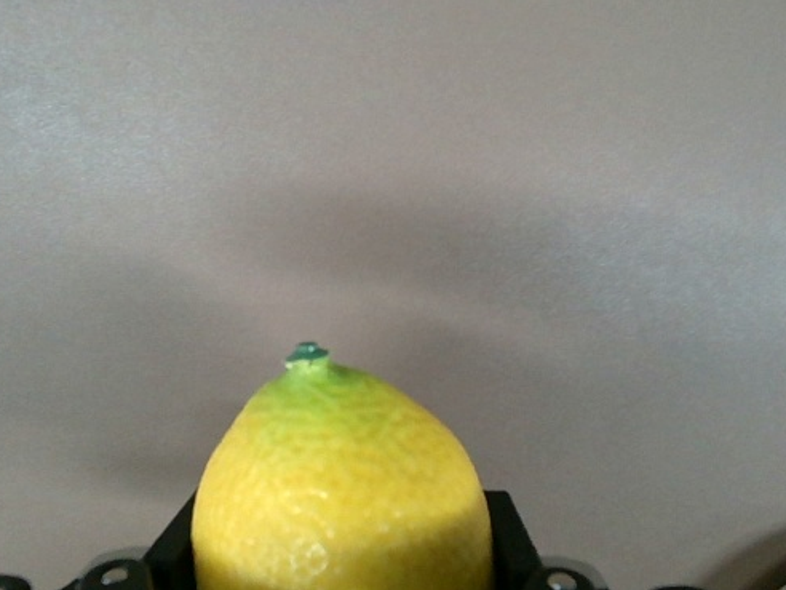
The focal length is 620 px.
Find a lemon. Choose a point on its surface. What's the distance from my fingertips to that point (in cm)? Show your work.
Where the fingertips would meet: at (354, 532), depth ≈ 16.4 cm
Lemon: at (344, 526), depth ≈ 10.3 cm
Ahead = object depth - fingertip depth = 10.3 - 16.4 = -6.1 cm
Right of the fingertips ≈ 0.2 cm
Down from the fingertips ≈ -2.4 cm
Straight-line distance = √(ahead² + right² + down²) = √((-6.1)² + 0.2² + (-2.4)²) = 6.6 cm
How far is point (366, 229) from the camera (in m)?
0.22
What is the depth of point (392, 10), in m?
0.21
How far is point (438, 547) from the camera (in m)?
0.11
